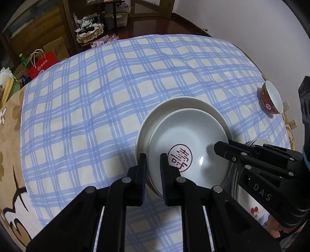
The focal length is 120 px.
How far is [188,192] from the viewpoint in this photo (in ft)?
0.21

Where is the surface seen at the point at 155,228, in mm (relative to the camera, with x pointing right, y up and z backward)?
(4, -169, -143)

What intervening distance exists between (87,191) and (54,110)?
0.744 feet

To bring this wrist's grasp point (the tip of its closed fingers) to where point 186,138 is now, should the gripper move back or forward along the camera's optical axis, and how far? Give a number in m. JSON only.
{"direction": "forward", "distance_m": 0.024}

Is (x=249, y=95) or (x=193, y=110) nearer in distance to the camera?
(x=193, y=110)

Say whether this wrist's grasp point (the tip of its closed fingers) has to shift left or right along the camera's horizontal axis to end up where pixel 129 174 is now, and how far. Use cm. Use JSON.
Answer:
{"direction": "left", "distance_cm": 1.9}

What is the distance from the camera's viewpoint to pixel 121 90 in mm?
214

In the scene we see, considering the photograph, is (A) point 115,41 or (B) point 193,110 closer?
(B) point 193,110

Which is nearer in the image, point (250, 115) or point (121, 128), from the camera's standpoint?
point (121, 128)

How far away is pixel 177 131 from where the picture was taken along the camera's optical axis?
15.0 centimetres

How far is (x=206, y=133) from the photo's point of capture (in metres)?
0.15

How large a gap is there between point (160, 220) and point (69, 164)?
0.18 m

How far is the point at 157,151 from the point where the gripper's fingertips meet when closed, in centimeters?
1.1

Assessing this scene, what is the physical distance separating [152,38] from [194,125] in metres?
0.30

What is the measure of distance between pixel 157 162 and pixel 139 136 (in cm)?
3.7

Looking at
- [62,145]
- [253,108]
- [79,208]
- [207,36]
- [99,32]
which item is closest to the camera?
[79,208]

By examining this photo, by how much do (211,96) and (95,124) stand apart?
0.769ft

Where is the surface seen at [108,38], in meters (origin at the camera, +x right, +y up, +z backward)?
(-0.384, 0.756, -0.772)

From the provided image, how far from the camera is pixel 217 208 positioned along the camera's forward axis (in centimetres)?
4.8

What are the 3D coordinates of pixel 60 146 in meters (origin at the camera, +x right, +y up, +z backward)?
(-0.168, -0.036, -0.167)

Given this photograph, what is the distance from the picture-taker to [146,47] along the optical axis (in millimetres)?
265

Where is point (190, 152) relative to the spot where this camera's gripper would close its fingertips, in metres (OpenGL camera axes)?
(0.050, -0.001, -0.024)

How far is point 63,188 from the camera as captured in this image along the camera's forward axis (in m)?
0.14

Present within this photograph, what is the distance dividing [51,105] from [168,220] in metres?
0.33

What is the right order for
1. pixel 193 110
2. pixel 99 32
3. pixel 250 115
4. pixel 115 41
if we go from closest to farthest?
pixel 193 110 → pixel 250 115 → pixel 115 41 → pixel 99 32

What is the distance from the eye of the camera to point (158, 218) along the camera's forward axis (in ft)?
0.49

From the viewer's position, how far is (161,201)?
0.16 metres
